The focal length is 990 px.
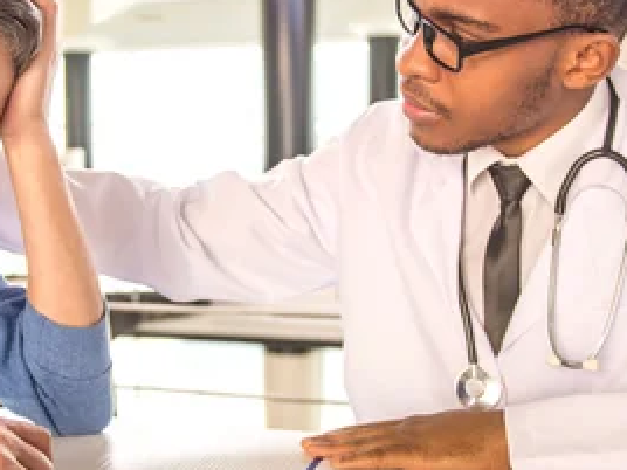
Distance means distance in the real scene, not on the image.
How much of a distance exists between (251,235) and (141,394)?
3642mm

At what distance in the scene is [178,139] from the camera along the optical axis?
7.44 m

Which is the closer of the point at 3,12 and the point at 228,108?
the point at 3,12

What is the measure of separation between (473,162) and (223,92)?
6.42 meters

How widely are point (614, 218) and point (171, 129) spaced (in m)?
6.38

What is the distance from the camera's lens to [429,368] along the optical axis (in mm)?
1281

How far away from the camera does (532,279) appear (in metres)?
1.19

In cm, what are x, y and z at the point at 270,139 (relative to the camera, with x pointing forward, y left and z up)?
(468, 21, 45)

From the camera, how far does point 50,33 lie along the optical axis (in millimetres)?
1119

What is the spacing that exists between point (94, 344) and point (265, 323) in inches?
154

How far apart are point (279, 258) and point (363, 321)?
22 centimetres

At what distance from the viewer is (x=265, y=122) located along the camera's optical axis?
472 cm

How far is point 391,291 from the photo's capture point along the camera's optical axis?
131 centimetres

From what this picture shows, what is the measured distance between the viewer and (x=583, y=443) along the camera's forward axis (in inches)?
37.2

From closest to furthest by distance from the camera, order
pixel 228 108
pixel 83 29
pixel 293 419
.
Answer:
pixel 293 419 < pixel 83 29 < pixel 228 108

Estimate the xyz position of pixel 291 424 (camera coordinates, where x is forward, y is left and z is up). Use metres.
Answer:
(4.39, 0.10, -0.84)

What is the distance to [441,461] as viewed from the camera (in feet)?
3.18

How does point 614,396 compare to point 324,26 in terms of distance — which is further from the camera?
point 324,26

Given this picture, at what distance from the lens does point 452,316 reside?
125cm

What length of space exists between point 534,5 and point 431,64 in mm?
146

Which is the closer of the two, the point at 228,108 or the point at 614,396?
the point at 614,396

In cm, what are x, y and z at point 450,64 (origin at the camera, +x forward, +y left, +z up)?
(126, -17, 21)

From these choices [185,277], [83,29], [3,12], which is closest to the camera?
[3,12]
